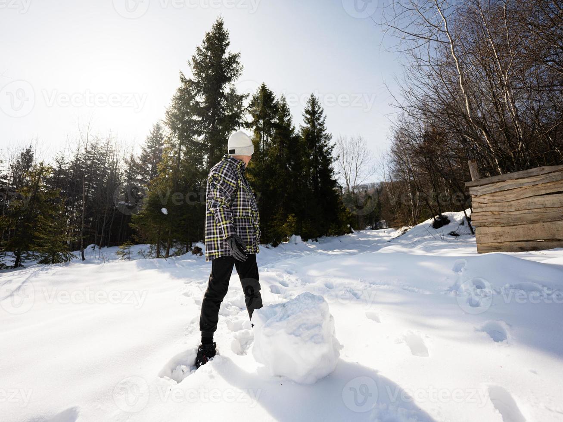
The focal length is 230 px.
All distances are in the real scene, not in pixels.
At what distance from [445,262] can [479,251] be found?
179cm

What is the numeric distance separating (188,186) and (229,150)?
922 cm

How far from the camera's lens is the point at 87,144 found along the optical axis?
605 inches

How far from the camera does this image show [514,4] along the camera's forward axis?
4346 mm

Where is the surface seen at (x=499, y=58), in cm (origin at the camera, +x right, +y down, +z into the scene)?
(376, -264, 415)

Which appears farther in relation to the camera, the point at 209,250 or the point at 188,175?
the point at 188,175

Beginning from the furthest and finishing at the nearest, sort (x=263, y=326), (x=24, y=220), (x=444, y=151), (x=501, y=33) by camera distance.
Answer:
(x=24, y=220) > (x=444, y=151) > (x=501, y=33) > (x=263, y=326)

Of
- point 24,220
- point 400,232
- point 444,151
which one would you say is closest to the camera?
point 444,151

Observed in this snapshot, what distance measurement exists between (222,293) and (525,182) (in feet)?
15.6

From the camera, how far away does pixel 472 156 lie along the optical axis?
23.1 feet

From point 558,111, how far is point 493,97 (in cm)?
235

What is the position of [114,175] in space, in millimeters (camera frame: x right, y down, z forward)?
(-16501, -3473, 22531)

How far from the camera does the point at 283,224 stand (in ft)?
38.3

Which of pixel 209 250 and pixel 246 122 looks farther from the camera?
pixel 246 122

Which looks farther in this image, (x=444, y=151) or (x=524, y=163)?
(x=444, y=151)

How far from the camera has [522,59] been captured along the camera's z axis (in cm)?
415

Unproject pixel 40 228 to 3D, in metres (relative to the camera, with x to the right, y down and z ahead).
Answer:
(-10.02, 0.73, 9.42)

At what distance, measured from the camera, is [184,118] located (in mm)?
10586

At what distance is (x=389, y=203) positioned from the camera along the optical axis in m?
29.5

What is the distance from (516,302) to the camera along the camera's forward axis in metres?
1.97

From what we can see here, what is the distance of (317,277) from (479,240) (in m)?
2.98

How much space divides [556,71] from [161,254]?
1481cm

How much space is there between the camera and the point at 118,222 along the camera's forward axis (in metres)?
25.6
